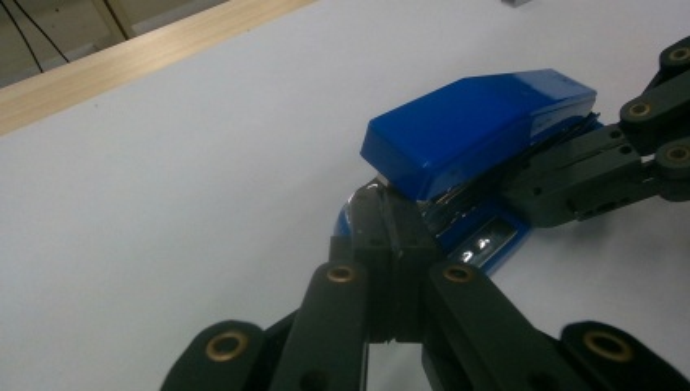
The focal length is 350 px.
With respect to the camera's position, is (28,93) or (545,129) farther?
(28,93)

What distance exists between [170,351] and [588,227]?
168 millimetres

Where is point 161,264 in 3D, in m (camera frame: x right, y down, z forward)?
(-0.074, 0.028, 0.143)

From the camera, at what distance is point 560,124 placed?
0.422 feet

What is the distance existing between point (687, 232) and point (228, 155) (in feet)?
0.667

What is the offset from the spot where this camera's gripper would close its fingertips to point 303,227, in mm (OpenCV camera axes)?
(-28, 7, 38)

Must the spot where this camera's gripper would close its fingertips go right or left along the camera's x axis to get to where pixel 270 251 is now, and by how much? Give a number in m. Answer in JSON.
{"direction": "left", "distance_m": 0.040}

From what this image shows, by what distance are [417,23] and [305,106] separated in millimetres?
115

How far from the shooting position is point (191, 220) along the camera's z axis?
0.155 meters

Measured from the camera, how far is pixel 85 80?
0.262m

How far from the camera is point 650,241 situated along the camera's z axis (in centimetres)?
13.9

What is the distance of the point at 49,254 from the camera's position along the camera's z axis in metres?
0.148

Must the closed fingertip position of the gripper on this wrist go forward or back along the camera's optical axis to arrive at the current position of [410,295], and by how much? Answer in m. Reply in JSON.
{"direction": "back", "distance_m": 0.049}

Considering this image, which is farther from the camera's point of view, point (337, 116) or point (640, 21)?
point (640, 21)

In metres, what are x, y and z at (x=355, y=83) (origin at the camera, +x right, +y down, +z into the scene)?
(0.007, -0.066, 0.210)

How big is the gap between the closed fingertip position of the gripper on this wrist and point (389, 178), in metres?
0.026

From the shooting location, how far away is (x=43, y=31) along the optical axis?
0.944 m

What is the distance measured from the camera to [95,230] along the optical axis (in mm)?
154

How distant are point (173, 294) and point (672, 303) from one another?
7.19 inches

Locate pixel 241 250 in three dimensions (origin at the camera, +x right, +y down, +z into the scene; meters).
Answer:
(-0.042, 0.023, 0.145)

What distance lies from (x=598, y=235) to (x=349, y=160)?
110 millimetres

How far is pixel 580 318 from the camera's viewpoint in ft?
0.403

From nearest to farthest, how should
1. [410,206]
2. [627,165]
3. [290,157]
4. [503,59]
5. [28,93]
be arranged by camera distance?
[410,206] < [627,165] < [290,157] < [503,59] < [28,93]

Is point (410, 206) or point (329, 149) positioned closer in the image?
point (410, 206)

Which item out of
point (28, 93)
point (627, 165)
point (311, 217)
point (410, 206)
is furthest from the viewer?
point (28, 93)

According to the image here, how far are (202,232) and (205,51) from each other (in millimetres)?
147

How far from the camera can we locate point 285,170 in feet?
0.560
